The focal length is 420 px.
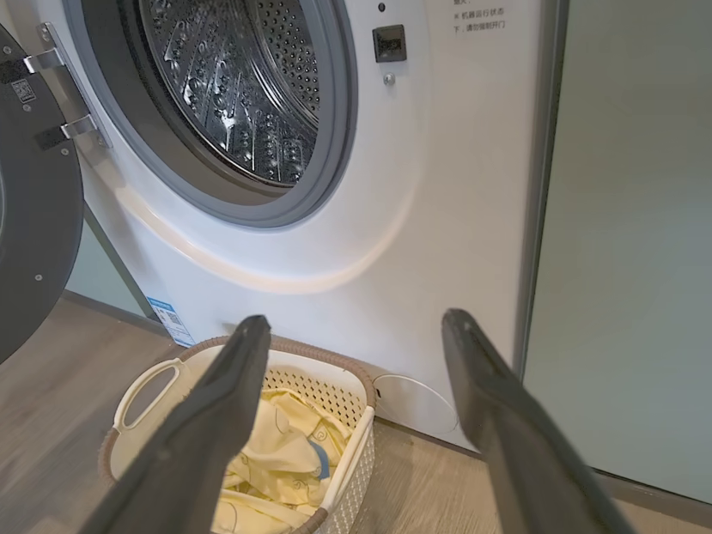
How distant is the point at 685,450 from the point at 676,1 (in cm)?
34.3

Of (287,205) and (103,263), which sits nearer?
(287,205)

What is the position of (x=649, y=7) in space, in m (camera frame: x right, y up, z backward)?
(0.137, 0.121, -0.190)

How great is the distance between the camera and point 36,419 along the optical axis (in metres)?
0.73

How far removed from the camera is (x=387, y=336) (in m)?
0.44

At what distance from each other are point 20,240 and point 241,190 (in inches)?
9.41

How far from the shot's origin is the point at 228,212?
1.538ft

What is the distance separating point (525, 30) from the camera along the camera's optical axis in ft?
0.72

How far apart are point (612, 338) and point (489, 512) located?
0.923 ft

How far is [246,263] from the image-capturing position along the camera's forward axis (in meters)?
0.51

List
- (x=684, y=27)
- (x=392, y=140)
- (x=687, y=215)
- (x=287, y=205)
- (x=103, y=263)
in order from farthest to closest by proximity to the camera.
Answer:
(x=103, y=263) > (x=287, y=205) > (x=392, y=140) > (x=687, y=215) > (x=684, y=27)

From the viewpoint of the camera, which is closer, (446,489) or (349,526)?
(349,526)

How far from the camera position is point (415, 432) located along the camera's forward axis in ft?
1.86

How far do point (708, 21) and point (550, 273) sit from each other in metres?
0.17

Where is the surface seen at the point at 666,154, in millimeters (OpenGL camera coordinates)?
(167, 61, -223)

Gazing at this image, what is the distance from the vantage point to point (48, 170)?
451mm

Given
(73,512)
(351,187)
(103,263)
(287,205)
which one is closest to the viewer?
(351,187)

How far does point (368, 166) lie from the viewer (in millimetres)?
341

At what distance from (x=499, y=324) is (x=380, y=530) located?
29.6cm

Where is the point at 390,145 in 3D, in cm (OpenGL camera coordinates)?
(2.5, 9.1, -31.7)

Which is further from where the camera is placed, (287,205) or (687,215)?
(287,205)

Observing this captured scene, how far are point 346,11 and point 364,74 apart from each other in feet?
0.13

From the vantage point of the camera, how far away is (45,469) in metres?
0.64
